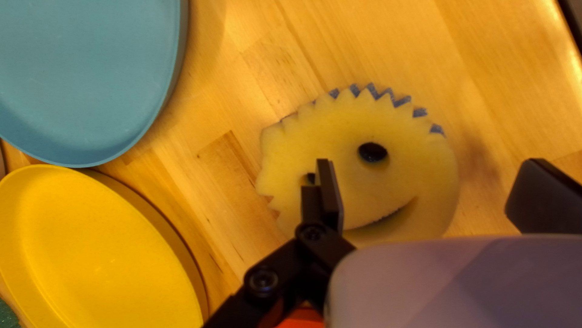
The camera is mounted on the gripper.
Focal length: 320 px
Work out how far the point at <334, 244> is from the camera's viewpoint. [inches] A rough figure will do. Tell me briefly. In this image, the depth of the point at <334, 244> is roughly 4 in.
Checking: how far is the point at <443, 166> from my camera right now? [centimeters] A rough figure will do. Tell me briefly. The point at <443, 166> has a depth from the camera of 16 cm.
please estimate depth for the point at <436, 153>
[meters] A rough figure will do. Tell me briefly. Along the camera's viewing axis, the point at <436, 153> is 0.16 m out.
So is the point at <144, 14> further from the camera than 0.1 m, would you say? Yes
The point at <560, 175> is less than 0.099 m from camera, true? No
